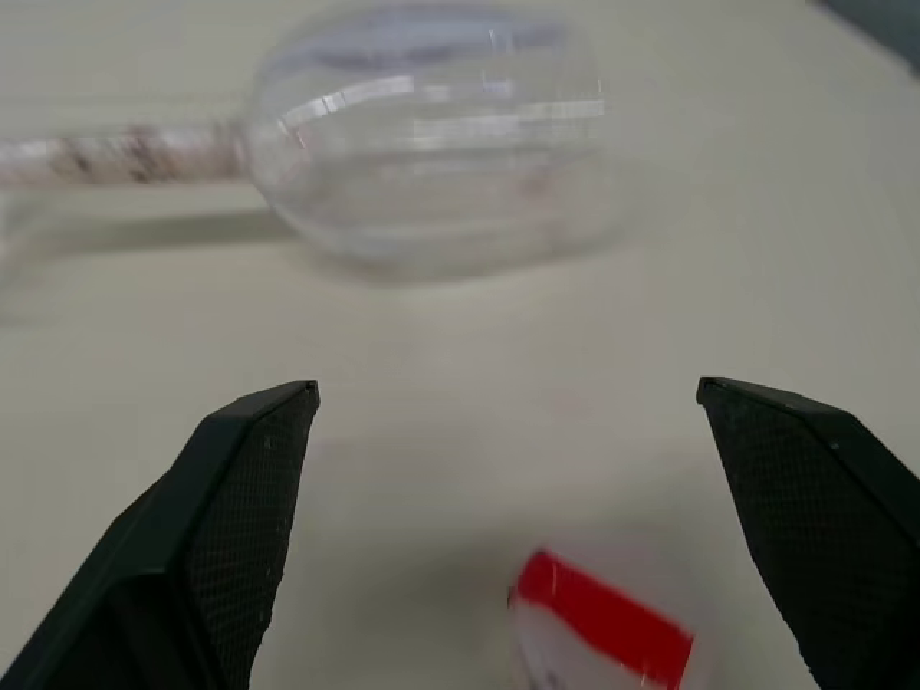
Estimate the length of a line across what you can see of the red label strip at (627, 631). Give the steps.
Actual span ≈ 3.2 cm
Edge pixels: (524, 571), (685, 665)
Span in the image = √((685 − 524)² + (665 − 571)²) = 186 px
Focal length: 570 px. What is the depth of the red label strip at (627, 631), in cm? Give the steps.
Depth = focal length × actual span ÷ span in the image = 570 × 3.2 ÷ 186 = 9.8 cm
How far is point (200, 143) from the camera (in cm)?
16.4
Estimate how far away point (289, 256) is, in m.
0.169
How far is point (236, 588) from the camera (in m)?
0.066
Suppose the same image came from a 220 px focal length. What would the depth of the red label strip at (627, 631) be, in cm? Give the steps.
Depth = focal length × actual span ÷ span in the image = 220 × 3.2 ÷ 186 = 3.8 cm
